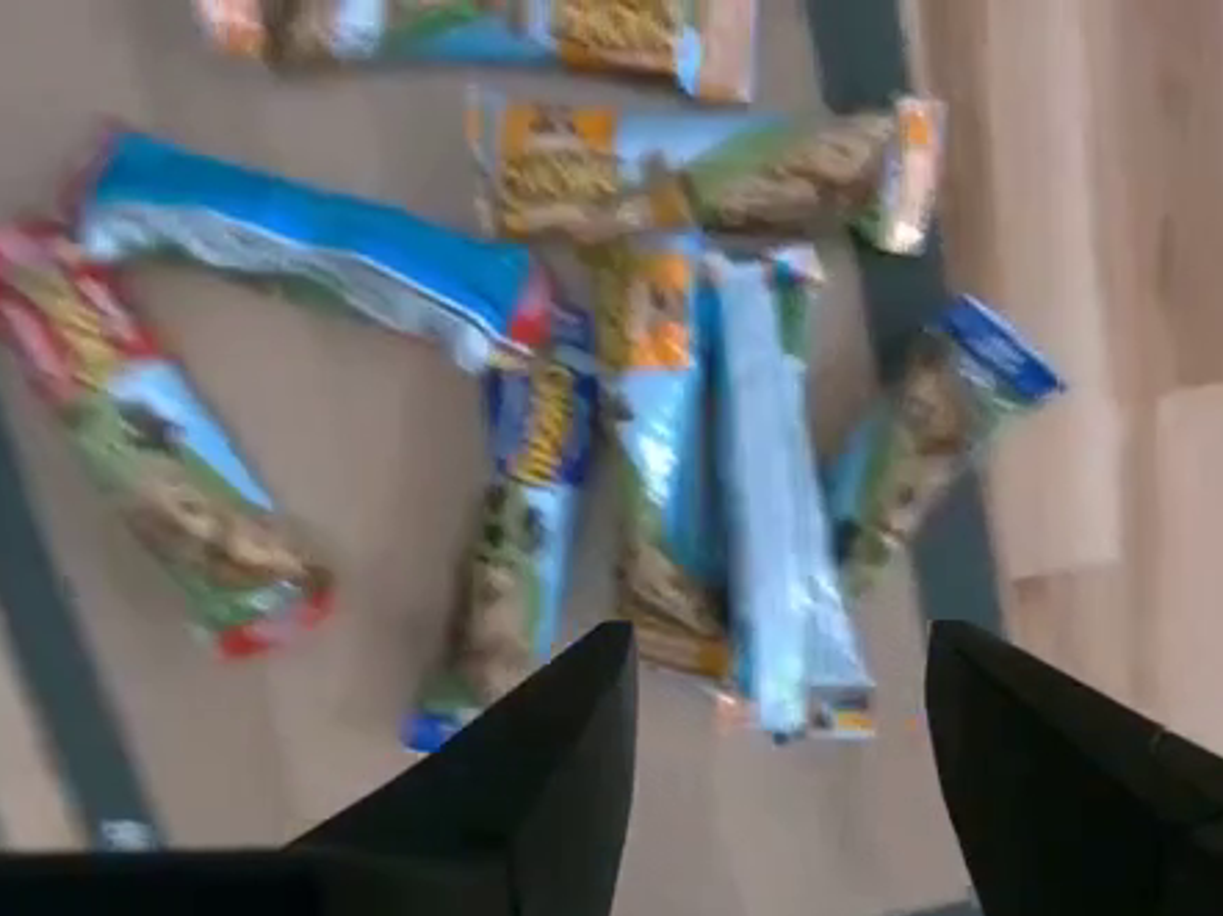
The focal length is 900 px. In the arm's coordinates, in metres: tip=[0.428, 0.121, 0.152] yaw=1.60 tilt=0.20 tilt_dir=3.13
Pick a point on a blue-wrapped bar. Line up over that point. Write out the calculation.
Blue-wrapped bar: at (770, 541)
Going straight down, the gripper lands at: (730, 495)
Error right in the picture ≈ 0.010 m
Error up in the picture ≈ -0.011 m
Picture right, in the arm's axes = (cos(yaw), sin(yaw)) = (cos(1.60), sin(1.60)) = (-0.029, 1.000)
Picture up, in the arm's axes = (-sin(yaw), cos(yaw)) = (-1.000, -0.029)
Move = error right · picture right + error up · picture up = 0.010 · (-0.029, 1.000) + (-0.011) · (-1.000, -0.029) = (0.011, 0.010) m
New position = tip + move = (0.428, 0.121) + (0.011, 0.010) = (0.439, 0.131) m
Length of the move = √(0.011² + 0.010²) = 0.015 m
Lined up before the move (within 0.02 m)? 0.015 < 0.02, so yes
